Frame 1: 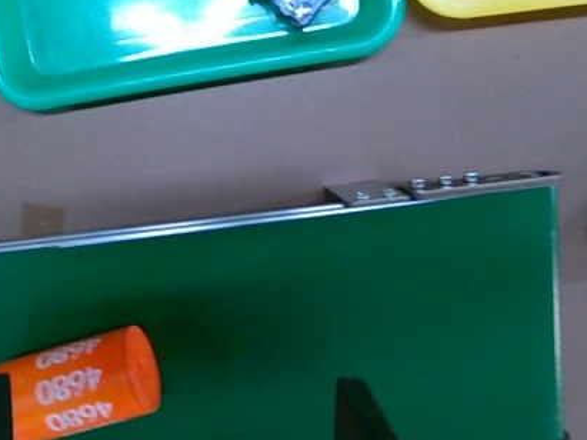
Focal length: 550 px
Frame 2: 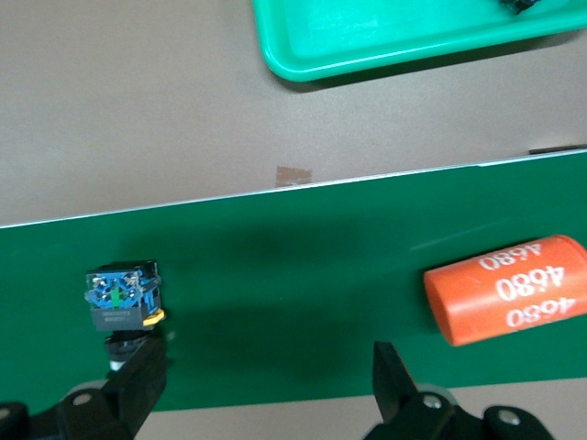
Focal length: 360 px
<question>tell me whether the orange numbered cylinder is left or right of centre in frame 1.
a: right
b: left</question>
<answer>b</answer>
